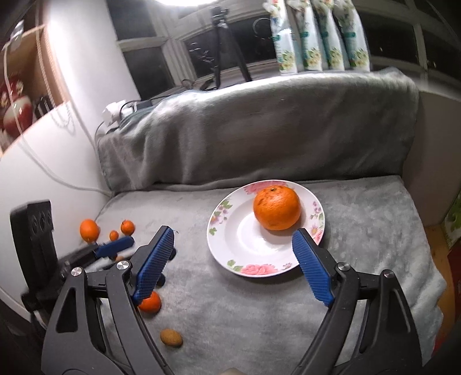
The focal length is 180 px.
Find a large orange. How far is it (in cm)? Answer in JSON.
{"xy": [277, 208], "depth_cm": 23.2}
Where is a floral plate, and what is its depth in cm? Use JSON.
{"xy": [230, 239], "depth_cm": 26.8}
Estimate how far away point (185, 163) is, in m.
0.391
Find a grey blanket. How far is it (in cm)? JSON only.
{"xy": [374, 231], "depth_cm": 19.5}
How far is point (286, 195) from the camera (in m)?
0.239
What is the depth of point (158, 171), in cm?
42.0
